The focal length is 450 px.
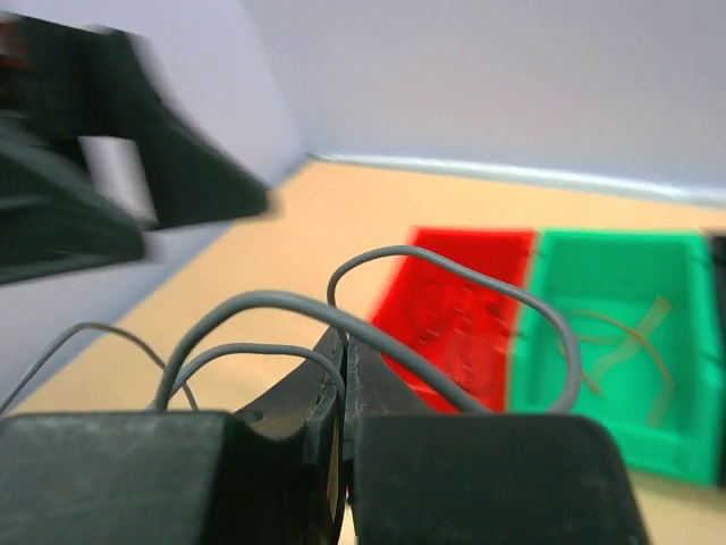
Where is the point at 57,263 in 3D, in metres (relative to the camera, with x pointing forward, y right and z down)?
(0.137, -0.095, -0.004)

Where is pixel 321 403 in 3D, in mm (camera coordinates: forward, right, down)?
(81, -8, 23)

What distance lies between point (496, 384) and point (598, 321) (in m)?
0.124

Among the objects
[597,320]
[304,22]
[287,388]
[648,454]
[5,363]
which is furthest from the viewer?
[304,22]

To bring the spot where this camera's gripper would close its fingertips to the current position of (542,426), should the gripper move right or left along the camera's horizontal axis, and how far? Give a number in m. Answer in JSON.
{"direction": "right", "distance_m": 0.018}

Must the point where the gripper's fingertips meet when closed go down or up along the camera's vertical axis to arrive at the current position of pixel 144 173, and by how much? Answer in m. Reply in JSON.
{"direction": "up", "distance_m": 0.070}

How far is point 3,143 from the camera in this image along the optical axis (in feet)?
0.425

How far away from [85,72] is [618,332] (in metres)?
0.416

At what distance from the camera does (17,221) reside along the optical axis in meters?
0.137

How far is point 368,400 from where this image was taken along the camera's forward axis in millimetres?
83

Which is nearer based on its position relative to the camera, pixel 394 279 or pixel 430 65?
pixel 394 279

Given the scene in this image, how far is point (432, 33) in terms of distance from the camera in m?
0.559

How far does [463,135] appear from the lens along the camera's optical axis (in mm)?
636

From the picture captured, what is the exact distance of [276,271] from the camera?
0.604m

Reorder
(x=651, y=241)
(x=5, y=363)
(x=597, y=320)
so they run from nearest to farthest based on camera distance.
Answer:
(x=651, y=241), (x=597, y=320), (x=5, y=363)

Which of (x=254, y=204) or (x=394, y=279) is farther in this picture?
(x=394, y=279)

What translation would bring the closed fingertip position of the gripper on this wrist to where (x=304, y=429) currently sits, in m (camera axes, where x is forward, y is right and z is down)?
(-0.091, -0.003, 0.001)

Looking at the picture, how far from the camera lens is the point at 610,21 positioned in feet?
1.432

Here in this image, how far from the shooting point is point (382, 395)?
0.280ft

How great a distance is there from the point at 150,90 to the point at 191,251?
556 millimetres

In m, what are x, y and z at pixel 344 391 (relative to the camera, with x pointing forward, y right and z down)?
(0.090, -0.004, 0.023)

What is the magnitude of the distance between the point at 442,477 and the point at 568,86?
57.1 centimetres

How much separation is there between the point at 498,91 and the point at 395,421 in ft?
1.970

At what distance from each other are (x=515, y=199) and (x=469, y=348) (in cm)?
23.9

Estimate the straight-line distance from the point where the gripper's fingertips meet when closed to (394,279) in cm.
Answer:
25.9

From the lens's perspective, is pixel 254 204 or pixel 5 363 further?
pixel 5 363

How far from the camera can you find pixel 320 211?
68.6cm
